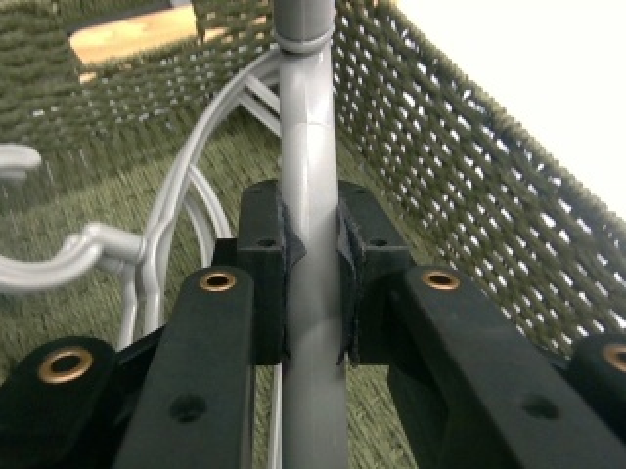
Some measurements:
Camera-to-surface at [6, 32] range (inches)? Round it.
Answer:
Roughly 9 in from the viewpoint.
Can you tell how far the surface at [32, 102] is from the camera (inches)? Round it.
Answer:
Roughly 10 in from the viewpoint.
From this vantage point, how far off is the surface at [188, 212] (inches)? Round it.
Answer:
The surface at [188, 212] sits about 11 in away.
